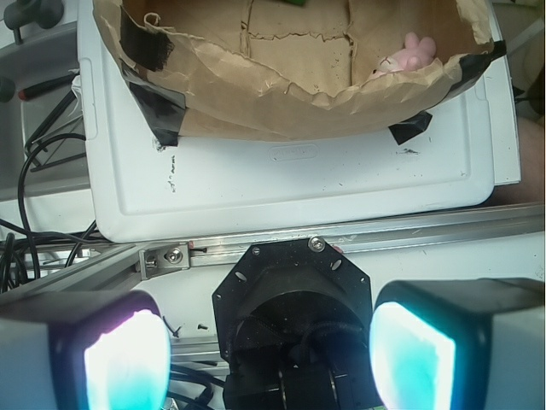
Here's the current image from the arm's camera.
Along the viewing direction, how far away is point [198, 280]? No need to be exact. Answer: 276 mm.
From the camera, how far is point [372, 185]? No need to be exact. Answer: 270 mm.
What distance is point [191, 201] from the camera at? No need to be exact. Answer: 270 mm.
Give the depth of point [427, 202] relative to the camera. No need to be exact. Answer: 265 mm.
